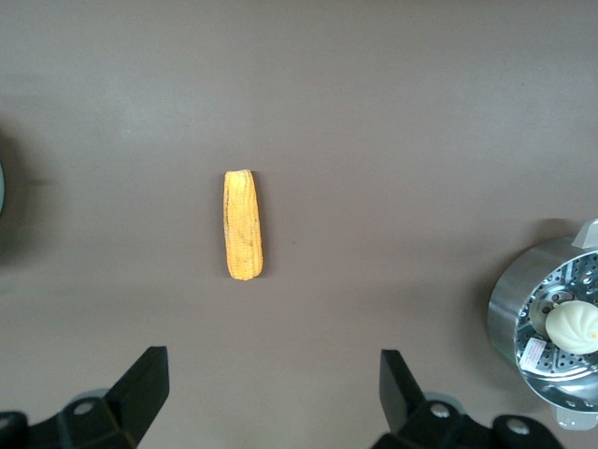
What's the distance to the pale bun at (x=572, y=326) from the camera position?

521 mm

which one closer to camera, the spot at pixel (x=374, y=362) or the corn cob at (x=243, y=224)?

the corn cob at (x=243, y=224)

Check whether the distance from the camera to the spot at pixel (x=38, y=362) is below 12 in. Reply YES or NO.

NO

